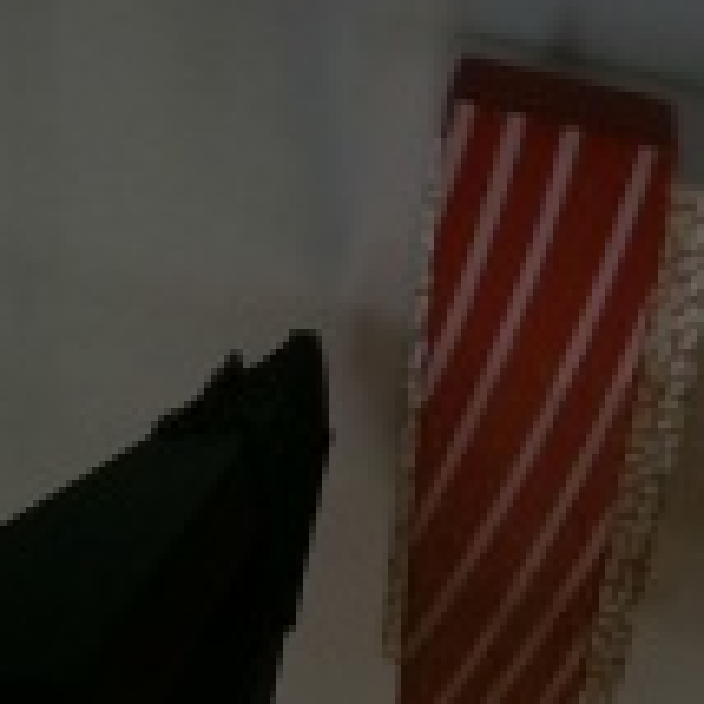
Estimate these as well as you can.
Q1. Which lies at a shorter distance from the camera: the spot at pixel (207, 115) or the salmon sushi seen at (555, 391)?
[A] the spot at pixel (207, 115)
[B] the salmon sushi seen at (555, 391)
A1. B

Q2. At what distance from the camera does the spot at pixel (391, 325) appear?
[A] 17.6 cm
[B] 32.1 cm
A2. A

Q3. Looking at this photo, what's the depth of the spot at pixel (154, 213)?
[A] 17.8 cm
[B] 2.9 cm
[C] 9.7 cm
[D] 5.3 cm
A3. A

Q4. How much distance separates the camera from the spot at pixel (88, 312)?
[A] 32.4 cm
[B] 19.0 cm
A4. B

